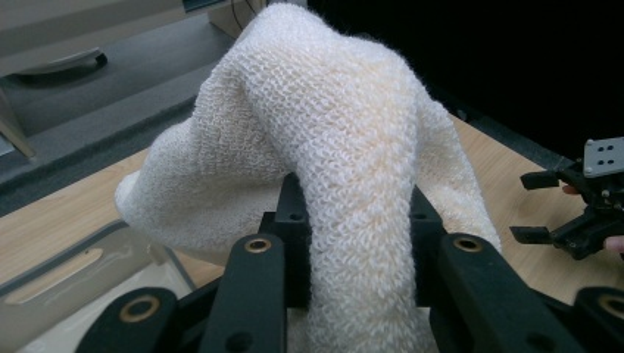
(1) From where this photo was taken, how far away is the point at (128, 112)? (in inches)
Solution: approx. 56.3 inches
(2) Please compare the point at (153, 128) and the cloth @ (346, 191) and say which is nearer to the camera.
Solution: the cloth @ (346, 191)
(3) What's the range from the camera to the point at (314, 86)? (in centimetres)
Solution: approx. 8.5 centimetres
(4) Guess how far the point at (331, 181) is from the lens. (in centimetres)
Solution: approx. 8.0 centimetres
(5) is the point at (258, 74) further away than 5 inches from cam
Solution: no
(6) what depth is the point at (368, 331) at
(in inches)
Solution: approx. 2.8 inches
